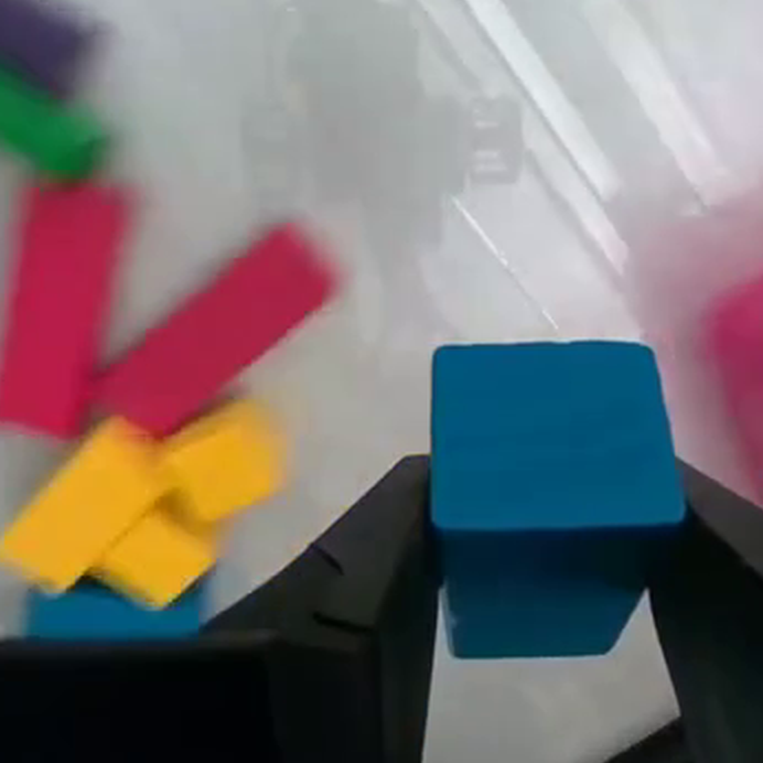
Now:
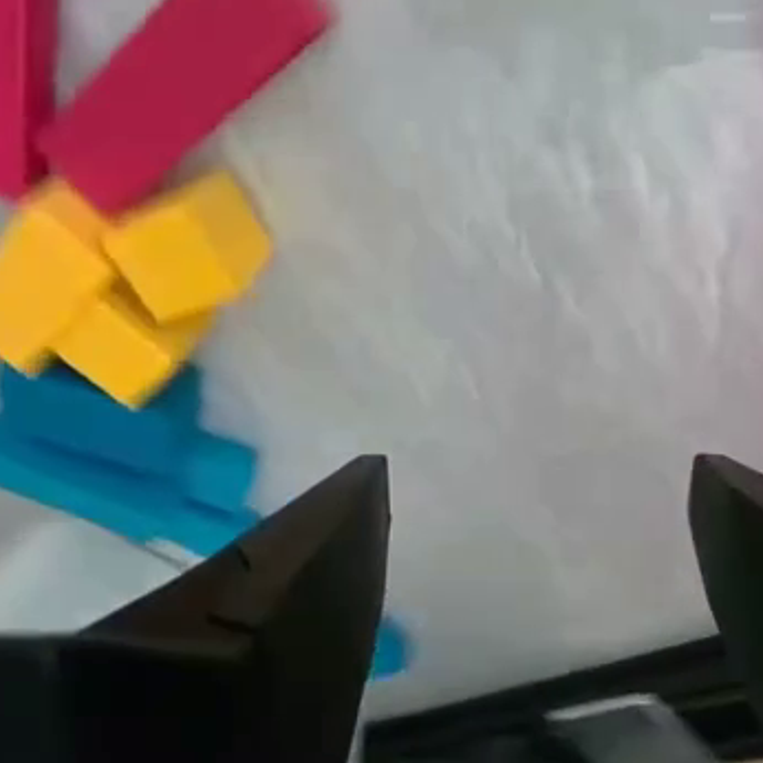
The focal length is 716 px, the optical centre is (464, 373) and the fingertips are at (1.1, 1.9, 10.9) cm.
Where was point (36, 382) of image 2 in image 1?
[61, 601]
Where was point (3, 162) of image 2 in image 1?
[59, 409]
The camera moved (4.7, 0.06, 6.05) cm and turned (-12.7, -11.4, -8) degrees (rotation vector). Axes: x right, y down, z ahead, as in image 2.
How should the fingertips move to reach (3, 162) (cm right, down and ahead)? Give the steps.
Same point in image 1: (59, 409)
Lens distortion: small
Corrected for the turn = (59, 409) rotated by (12.7, 11.4, 8) degrees = (234, 209)
Parallax in x = 234 − 3 = 231 px
Pixels from centre = 234 − 464 = -230 px
Depth = (focal length × move right − pixels from centre × move ahead) / parallax = (716 × 4.7 − (-230) × 6.05) / 231 = (3365.2 − (-1391.5)) / 231 = 4756.7 / 231 = 20.6 cm
Right of the camera ≈ -13.5 cm
Down from the camera ≈ -6.2 cm
Offset = (right, down, depth) − fingertips = (-13.5, -6.2, 20.6) − (1.1, 1.9, 10.9) = (-14.6, -8.1, 9.7) cm
Between the fingers? no
